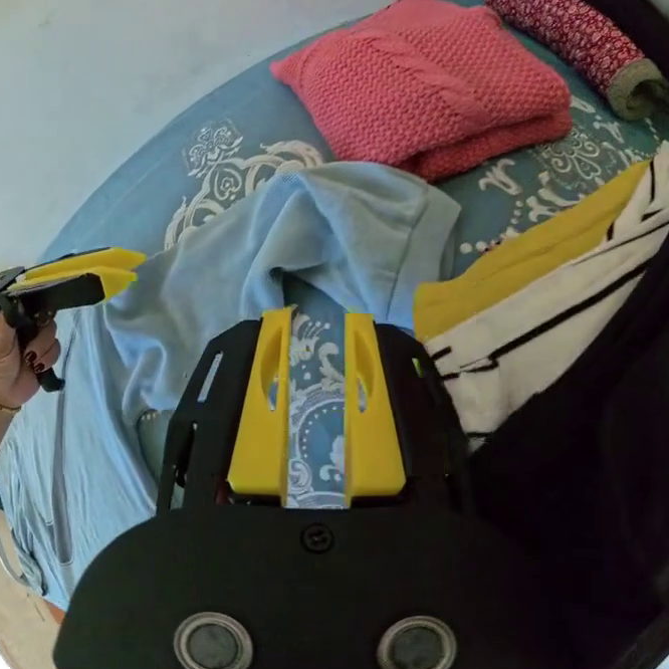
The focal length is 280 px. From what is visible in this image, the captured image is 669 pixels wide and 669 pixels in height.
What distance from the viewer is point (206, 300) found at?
1.127ft

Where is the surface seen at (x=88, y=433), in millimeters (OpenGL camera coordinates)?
(-436, -182, -371)

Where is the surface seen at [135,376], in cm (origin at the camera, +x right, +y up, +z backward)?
(-28.8, -6.3, -34.6)

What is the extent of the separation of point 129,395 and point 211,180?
0.360 metres

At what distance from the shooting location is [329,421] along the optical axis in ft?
0.922

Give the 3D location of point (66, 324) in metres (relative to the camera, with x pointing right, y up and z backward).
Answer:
(-0.571, 0.016, -0.437)

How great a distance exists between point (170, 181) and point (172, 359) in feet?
1.105

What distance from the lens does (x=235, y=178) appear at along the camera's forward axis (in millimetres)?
377

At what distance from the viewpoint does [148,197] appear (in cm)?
42.7

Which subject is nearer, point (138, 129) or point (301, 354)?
point (301, 354)

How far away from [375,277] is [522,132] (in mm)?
269

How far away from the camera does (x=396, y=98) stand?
22.0 cm

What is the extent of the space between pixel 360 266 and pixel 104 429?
0.466m

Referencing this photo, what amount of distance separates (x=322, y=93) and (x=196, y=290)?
0.972 ft

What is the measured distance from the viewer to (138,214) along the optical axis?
42.6cm

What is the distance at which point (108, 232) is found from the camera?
17.48 inches

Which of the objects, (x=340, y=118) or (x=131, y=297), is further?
(x=131, y=297)

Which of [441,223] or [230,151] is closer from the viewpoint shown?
[441,223]

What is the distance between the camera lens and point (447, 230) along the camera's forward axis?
0.265m

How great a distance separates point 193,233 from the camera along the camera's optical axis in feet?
1.223

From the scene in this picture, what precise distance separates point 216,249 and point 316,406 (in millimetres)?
248
